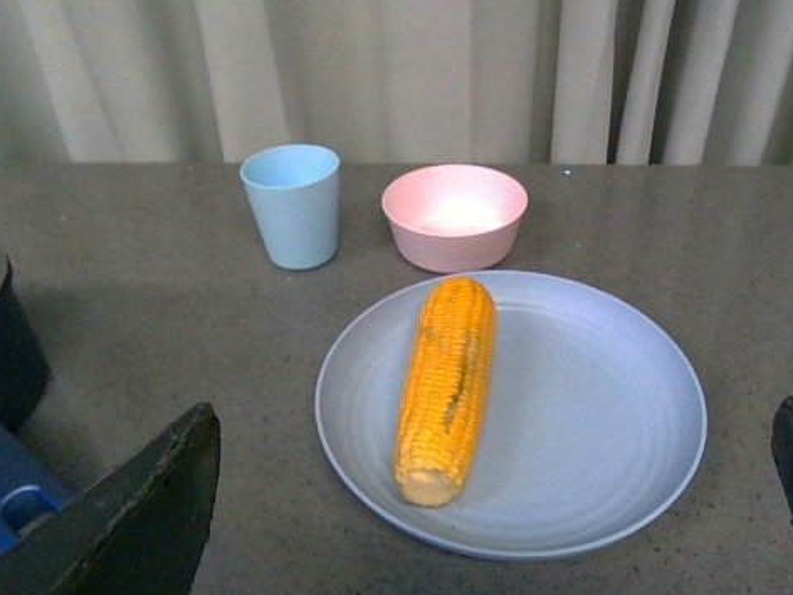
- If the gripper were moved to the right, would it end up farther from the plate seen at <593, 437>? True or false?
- false
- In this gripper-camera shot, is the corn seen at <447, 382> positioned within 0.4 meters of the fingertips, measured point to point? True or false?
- true
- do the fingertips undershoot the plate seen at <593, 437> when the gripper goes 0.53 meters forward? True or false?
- false
